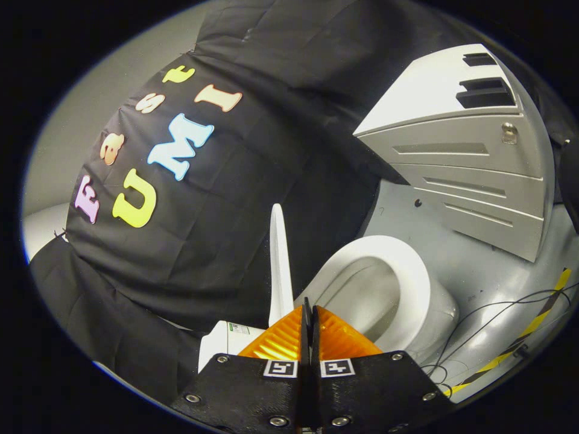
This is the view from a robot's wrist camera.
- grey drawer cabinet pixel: x=458, y=162
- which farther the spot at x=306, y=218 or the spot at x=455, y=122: The spot at x=306, y=218
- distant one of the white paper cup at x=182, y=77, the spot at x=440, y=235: White paper cup not visible
